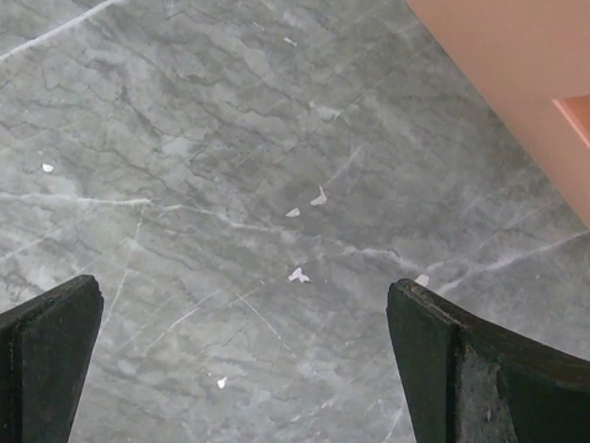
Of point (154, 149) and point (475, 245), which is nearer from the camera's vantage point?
point (154, 149)

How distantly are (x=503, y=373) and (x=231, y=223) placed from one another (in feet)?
0.563

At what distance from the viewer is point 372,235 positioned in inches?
10.51

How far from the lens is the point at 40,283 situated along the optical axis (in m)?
0.215

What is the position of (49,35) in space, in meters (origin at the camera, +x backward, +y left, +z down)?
(-0.206, 0.107, -0.081)

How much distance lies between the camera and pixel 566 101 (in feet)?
0.915

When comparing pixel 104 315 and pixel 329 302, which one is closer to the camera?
pixel 104 315

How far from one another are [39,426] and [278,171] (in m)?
0.167

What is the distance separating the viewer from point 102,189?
21.9 cm

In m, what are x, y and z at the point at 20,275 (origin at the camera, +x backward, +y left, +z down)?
(-0.211, 0.123, 0.024)

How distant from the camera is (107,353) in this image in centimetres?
22.8

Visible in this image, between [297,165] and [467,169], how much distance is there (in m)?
0.101

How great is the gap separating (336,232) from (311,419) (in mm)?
103

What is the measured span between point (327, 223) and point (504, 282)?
12.1cm

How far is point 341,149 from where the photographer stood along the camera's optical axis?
10.07 inches

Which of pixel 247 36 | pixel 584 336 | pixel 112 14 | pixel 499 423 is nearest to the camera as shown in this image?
pixel 499 423

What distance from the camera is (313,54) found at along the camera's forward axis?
24.5 cm

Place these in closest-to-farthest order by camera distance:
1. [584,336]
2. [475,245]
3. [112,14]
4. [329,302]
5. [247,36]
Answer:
1. [112,14]
2. [247,36]
3. [329,302]
4. [475,245]
5. [584,336]

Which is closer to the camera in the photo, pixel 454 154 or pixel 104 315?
pixel 104 315

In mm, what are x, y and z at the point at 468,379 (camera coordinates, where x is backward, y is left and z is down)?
(-98, -34, 31)

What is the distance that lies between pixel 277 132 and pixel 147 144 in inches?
2.49

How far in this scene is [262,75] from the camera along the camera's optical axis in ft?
0.781

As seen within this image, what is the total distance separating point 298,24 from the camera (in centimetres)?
24.1
